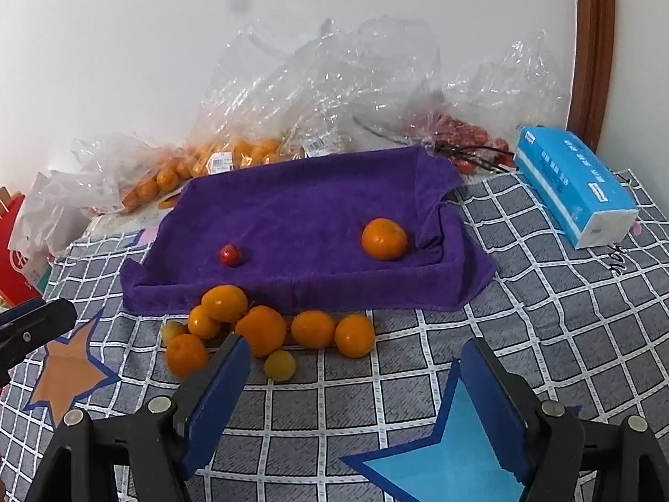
Input: If a vertical line is drawn on the image halfway between the small red fruit near (231, 254) and the blue tissue pack, is the blue tissue pack to its left or right?
A. left B. right
Output: B. right
Input: Pulling a string tight with the blue tissue pack as the anchor and the orange near (384, 239) as the far end, which way does it stretch in the image, left or right?
A. left B. right
Output: A. left
Input: If something struck the small red fruit near (231, 254) on its left as seen in the photo, would the small red fruit near (231, 254) move toward the middle or the edge of the frame?
A. the middle B. the edge
Output: A. the middle
